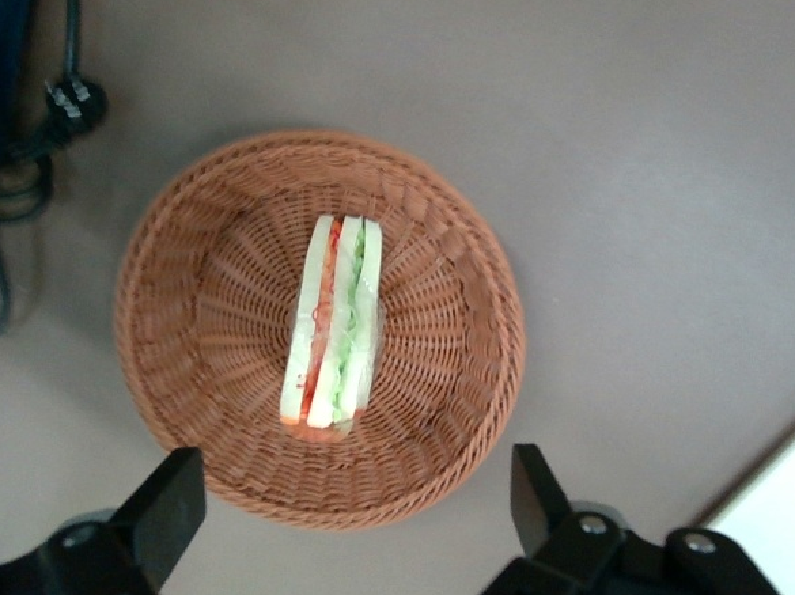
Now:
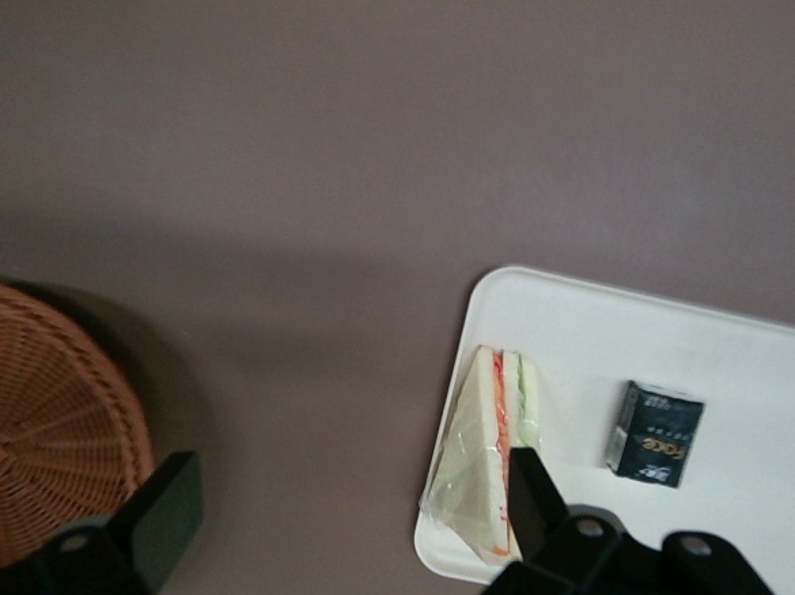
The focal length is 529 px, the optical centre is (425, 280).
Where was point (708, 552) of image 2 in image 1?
on the gripper
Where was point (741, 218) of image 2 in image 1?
out of view
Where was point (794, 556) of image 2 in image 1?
out of view
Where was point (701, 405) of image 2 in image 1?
out of view
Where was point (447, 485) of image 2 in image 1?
hidden
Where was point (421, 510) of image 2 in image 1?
hidden
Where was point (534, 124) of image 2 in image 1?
out of view
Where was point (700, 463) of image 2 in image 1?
out of view
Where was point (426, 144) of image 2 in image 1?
out of view
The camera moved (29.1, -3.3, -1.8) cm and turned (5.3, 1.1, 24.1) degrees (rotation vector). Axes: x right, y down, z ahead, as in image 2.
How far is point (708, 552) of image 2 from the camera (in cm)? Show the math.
Match in image 1: it moves with the camera, so can't triangulate
Estimated depth ≈ 9.5 cm
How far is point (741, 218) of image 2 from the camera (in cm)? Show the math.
Match in image 1: out of view, so can't triangulate
Estimated depth ≈ 41.8 cm
